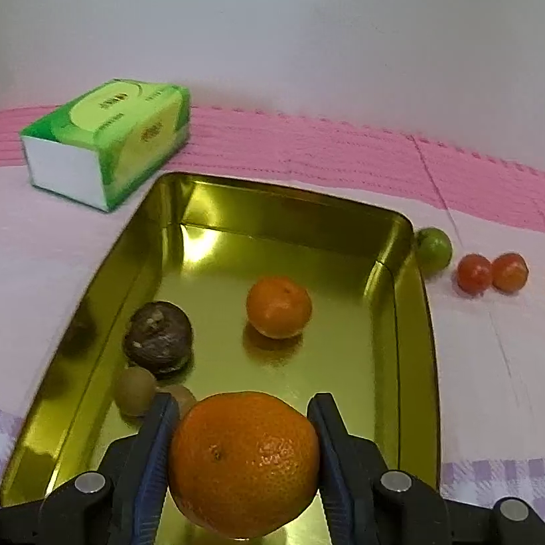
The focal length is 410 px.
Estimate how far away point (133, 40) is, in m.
0.385
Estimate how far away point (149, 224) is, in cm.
25.8
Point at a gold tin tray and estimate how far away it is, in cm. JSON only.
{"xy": [200, 239], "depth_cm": 29.2}
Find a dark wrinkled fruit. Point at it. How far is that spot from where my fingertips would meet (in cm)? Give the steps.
Where the fingertips would meet: pixel (242, 407), depth ≈ 13.1 cm
Dark wrinkled fruit: pixel (159, 335), depth ≈ 21.1 cm
Forward = object depth - fingertip depth = 21.1 - 13.1 = 8.0 cm
Right of the fingertips ≈ -4.3 cm
Down from the fingertips ≈ -1.7 cm
Total distance = √(forward² + right² + down²) = √(8.0² + (-4.3)² + (-1.7)²) = 9.2 cm
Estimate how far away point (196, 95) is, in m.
0.436
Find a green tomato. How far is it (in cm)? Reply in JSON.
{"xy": [432, 242], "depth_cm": 26.9}
